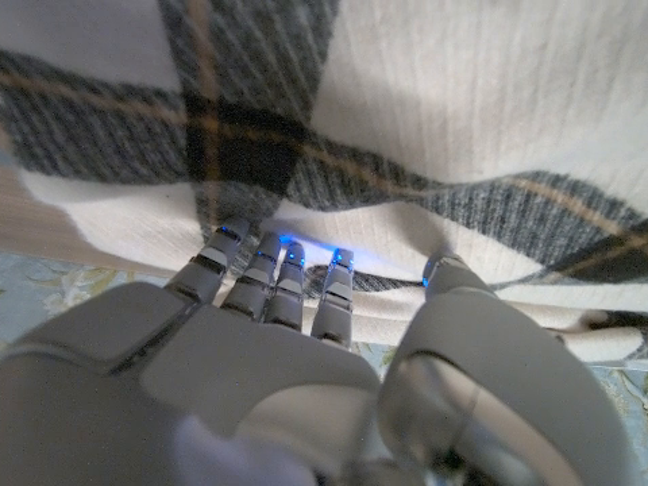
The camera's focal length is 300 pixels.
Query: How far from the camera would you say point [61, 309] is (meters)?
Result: 0.338 meters
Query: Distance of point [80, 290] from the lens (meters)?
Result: 0.350 meters
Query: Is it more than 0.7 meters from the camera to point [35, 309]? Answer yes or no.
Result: No
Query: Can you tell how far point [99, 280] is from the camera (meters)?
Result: 0.361 meters
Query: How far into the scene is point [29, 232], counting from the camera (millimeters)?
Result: 255 millimeters
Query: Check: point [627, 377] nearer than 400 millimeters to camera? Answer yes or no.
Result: No
